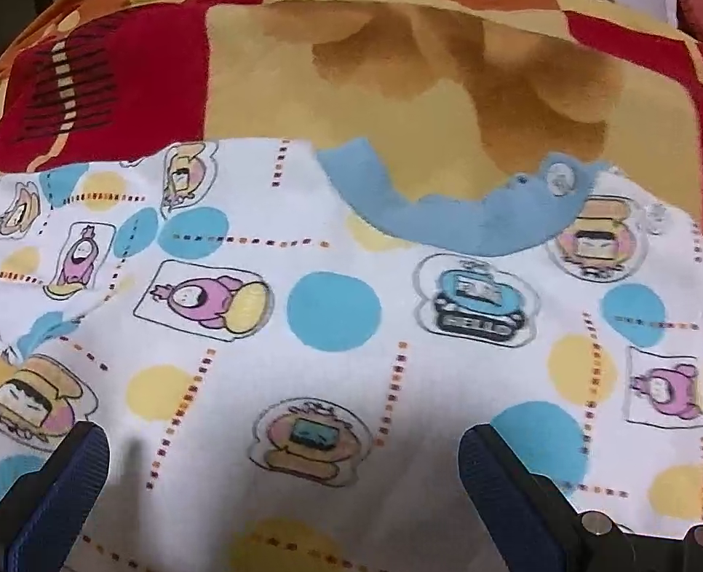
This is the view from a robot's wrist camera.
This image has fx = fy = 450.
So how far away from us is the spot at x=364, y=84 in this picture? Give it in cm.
approx. 18.2 cm
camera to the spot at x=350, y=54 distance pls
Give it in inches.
approx. 7.1 in
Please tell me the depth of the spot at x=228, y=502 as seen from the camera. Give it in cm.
approx. 12.2 cm
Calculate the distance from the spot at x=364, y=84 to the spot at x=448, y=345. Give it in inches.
approx. 4.5 in
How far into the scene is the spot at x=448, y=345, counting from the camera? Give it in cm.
approx. 15.9 cm
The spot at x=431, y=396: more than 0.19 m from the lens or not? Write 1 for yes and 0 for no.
0
